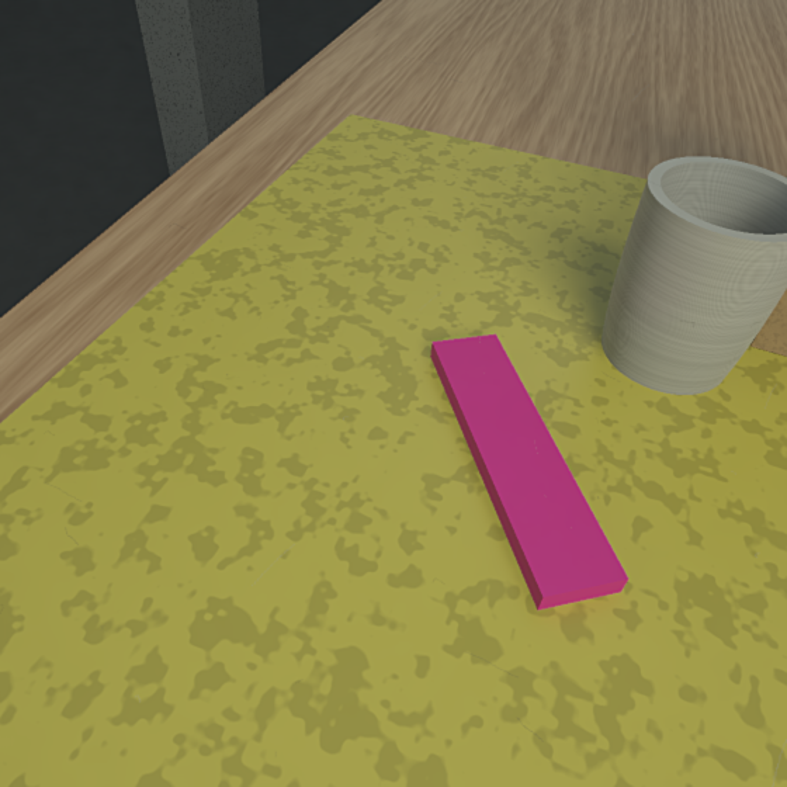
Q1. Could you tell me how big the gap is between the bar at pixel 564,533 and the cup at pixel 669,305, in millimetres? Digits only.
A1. 48

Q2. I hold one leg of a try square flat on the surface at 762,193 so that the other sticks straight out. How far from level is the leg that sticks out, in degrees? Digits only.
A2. 0

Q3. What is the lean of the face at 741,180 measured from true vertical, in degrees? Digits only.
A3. 0

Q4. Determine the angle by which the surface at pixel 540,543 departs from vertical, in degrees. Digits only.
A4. 90

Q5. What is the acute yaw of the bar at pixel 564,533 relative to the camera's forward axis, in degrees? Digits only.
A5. 17

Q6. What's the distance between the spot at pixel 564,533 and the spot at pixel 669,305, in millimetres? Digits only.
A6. 99

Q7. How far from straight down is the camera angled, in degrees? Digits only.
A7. 45

